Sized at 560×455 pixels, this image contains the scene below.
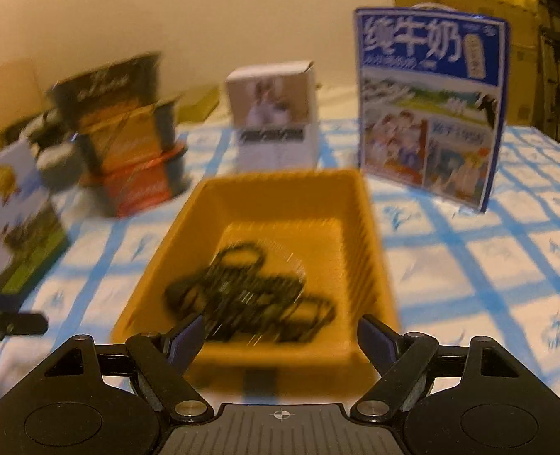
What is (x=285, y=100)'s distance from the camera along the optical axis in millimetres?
459

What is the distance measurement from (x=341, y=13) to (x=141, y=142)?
1043 millimetres

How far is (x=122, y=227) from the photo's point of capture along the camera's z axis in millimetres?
461

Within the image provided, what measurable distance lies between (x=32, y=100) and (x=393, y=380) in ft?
5.671

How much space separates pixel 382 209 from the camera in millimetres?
421

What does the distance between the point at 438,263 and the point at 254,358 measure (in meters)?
0.240

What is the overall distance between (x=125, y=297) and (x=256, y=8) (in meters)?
1.191

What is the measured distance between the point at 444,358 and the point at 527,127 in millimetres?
1061

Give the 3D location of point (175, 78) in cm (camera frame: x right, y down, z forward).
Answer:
(-44.7, -64.7, 117.5)

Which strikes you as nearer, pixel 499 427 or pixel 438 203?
pixel 499 427

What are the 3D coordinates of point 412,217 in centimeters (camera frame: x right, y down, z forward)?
(18.0, -1.5, 39.6)

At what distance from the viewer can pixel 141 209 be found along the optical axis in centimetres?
50.5

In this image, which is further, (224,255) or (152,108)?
(152,108)

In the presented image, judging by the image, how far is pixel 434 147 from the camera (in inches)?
15.77

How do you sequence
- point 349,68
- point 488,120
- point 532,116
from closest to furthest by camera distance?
point 488,120, point 532,116, point 349,68

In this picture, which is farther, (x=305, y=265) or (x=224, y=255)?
(x=224, y=255)

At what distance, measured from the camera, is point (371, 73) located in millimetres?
412

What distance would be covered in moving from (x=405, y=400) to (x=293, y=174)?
35.2 cm

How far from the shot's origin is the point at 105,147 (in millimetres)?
421

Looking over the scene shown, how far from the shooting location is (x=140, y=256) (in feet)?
1.297

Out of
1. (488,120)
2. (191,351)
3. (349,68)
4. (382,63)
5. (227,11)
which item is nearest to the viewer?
(191,351)

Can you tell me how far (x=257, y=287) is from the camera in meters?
0.274

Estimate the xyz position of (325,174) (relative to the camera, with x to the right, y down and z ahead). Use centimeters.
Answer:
(5.6, -6.6, 38.3)
